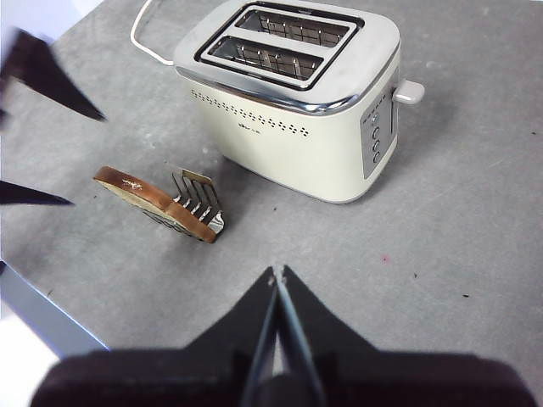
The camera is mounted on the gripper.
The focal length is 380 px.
**Question:** How far away is the toaster from the hand's fingertips?
1. 53.1 cm
2. 194.3 cm
3. 101.6 cm
4. 27.8 cm
**Answer:** 4. 27.8 cm

**Question:** How far is the rack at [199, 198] from the end effector fingertips?
1. 44.1 cm
2. 27.3 cm
**Answer:** 1. 44.1 cm

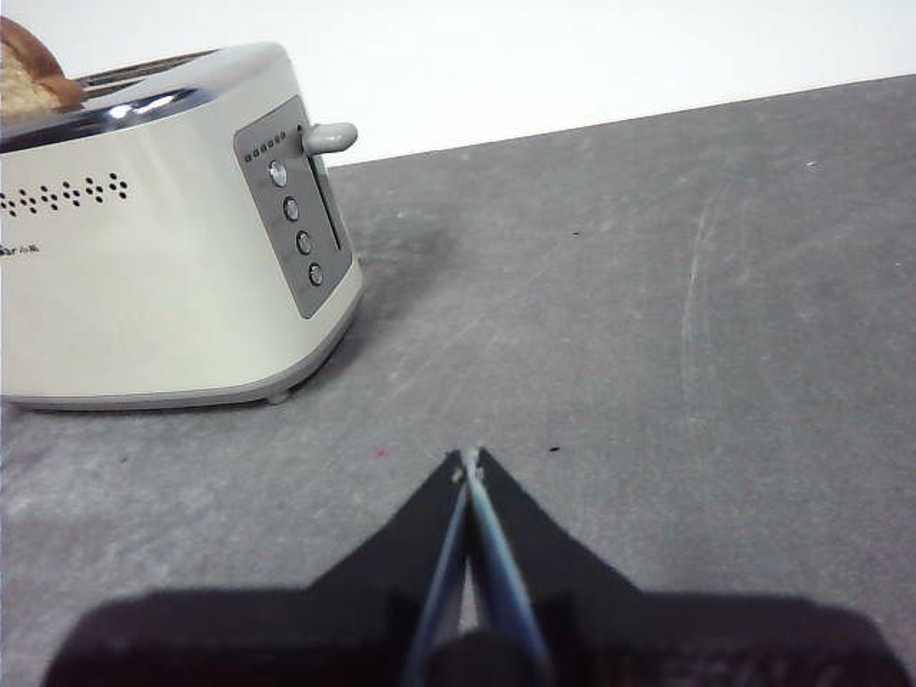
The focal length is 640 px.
**Question:** How far away is the button from the hand's fingertips?
1. 15.1 cm
2. 28.5 cm
**Answer:** 2. 28.5 cm

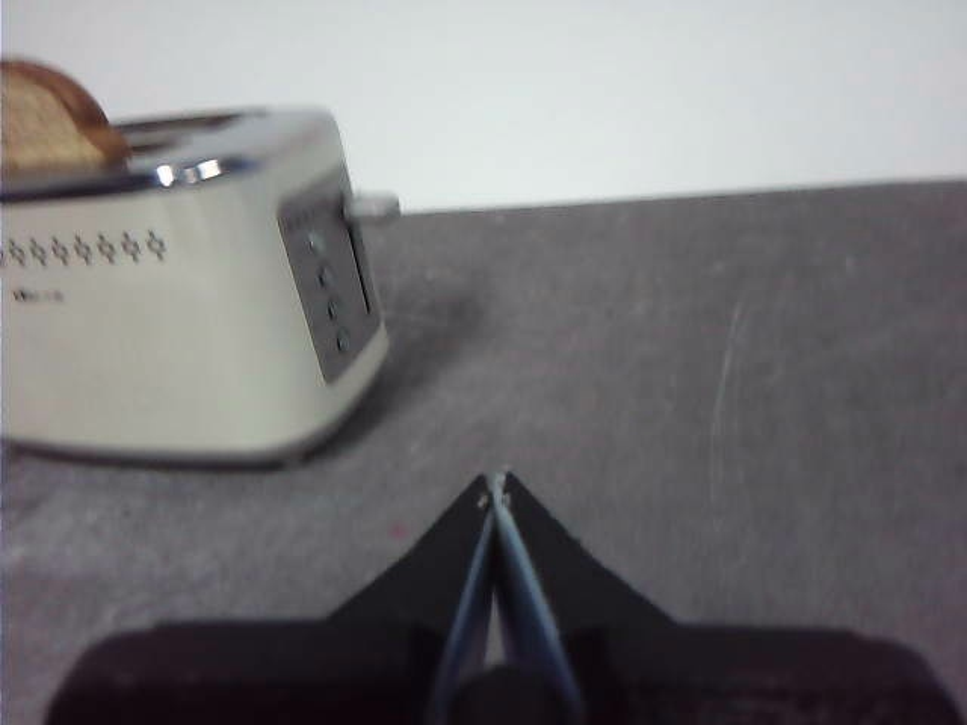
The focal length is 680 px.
**Question:** How far away is the small knob from the hand's fingertips?
1. 46.6 cm
2. 29.9 cm
**Answer:** 2. 29.9 cm

